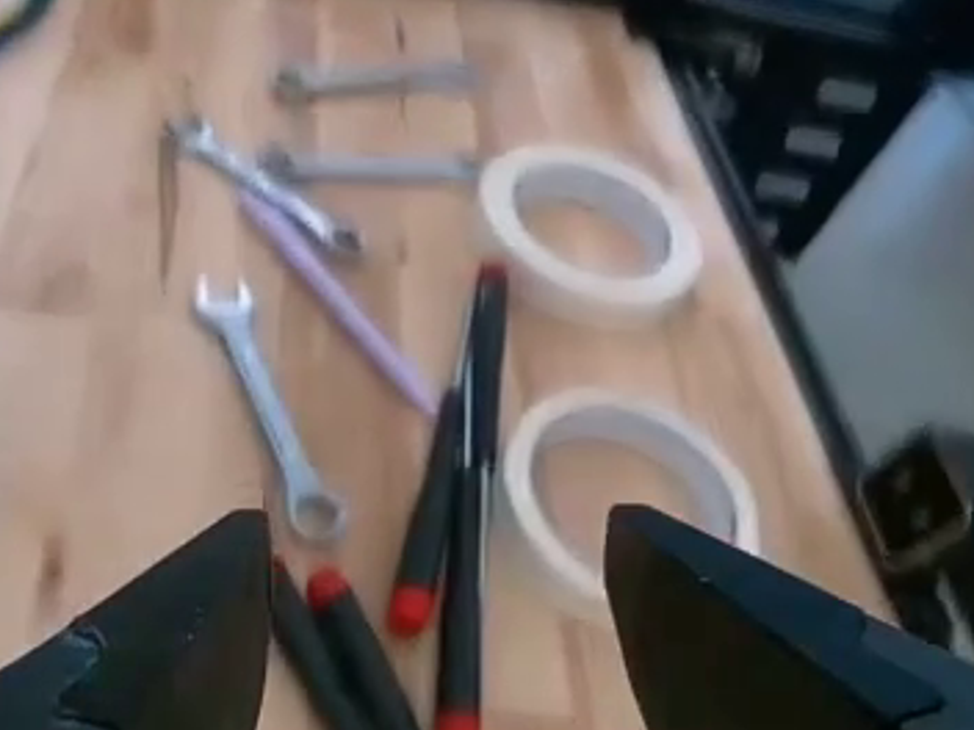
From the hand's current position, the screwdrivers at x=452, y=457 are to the right.
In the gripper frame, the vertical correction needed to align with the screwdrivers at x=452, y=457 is 8 centimeters down.
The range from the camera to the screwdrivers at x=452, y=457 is 34 centimeters.
